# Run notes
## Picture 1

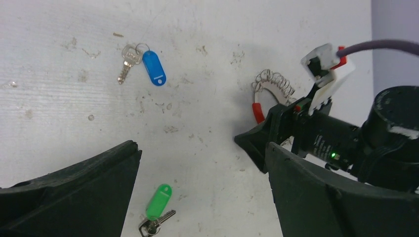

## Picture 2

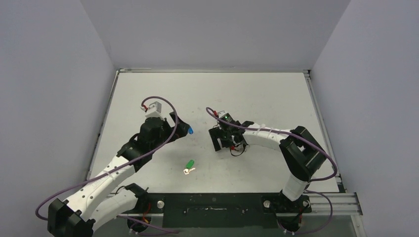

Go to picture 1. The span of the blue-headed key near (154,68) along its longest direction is 4.9 centimeters.
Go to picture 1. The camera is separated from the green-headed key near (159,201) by 28.7 centimeters.
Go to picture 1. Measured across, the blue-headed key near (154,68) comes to 2.2 centimeters.
